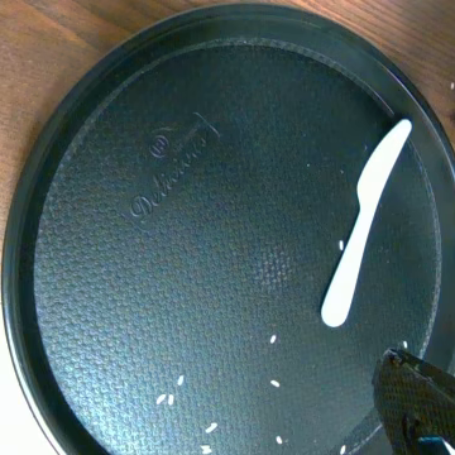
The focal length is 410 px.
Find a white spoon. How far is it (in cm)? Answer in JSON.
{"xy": [383, 158], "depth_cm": 32.4}
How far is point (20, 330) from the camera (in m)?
0.23
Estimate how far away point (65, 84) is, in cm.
25.0
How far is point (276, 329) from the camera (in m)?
0.29
